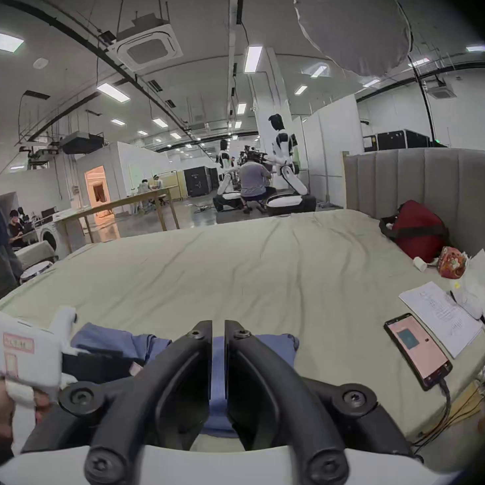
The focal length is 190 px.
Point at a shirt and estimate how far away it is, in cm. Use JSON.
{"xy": [252, 172], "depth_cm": 295.1}
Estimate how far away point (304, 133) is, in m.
3.214
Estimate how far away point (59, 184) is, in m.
5.569
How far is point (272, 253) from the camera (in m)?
0.632
